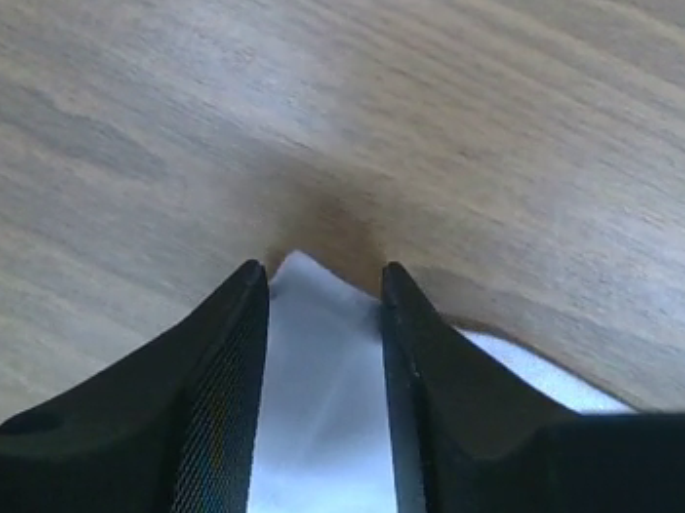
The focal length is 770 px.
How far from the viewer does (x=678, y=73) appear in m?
0.145

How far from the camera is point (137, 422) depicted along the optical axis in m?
0.076

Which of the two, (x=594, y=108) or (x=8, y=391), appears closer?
(x=594, y=108)

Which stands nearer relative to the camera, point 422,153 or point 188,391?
point 188,391

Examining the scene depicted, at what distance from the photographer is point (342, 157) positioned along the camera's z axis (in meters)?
0.152

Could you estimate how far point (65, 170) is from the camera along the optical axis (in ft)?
0.513

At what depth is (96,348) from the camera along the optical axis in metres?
0.164

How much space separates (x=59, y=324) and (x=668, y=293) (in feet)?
0.415

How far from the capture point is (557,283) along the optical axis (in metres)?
0.156

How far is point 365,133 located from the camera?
151 mm

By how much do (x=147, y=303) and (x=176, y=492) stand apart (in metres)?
0.089

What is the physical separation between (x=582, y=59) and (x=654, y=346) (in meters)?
0.060

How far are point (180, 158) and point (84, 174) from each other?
0.020 meters

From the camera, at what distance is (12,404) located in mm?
168

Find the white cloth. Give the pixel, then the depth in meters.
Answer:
[309,449], 0.166 meters

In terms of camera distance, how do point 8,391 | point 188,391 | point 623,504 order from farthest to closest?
point 8,391
point 188,391
point 623,504

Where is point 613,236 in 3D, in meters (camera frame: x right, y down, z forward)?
(0.055, -0.004, 0.153)

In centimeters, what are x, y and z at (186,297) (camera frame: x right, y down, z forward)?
(-3.2, 0.8, 16.1)
